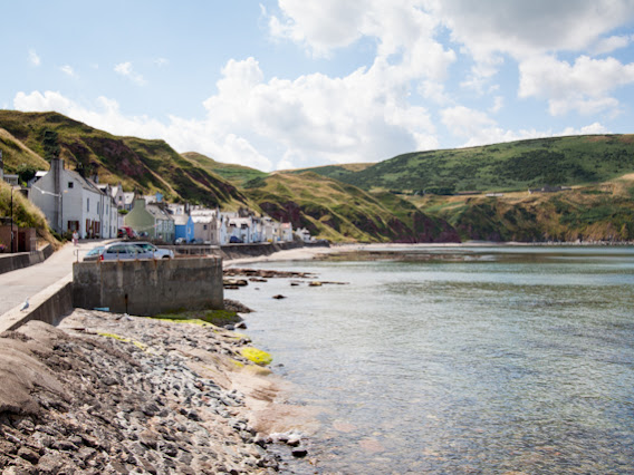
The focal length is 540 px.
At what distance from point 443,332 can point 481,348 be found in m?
4.65

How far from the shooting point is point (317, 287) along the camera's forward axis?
6165cm

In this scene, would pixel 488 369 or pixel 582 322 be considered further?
pixel 582 322

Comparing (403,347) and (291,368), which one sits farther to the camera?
(403,347)

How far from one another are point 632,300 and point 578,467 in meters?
44.6

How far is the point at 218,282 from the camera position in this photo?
3596 cm

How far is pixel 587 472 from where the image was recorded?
14062mm

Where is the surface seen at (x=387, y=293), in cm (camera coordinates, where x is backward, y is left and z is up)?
(-5634, -738, -590)

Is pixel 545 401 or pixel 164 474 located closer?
pixel 164 474

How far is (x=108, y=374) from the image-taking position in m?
14.4

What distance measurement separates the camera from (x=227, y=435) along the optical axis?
559 inches

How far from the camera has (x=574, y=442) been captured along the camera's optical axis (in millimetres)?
16095

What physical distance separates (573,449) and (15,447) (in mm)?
14297

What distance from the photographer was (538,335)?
3349 cm

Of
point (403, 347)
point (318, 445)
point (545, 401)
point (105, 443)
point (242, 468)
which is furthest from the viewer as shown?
point (403, 347)

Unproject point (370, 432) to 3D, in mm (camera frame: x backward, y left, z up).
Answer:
(-16422, -1610, -5940)

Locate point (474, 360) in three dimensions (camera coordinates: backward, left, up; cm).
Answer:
(-2607, -759, -594)

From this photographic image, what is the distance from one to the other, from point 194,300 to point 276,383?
14.6 m

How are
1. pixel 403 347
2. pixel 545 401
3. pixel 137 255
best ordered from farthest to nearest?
pixel 137 255, pixel 403 347, pixel 545 401

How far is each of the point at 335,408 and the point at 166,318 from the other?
15424 mm

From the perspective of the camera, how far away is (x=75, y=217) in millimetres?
71976

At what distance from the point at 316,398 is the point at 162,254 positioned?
21.2 meters

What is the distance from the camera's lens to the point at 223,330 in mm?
29157
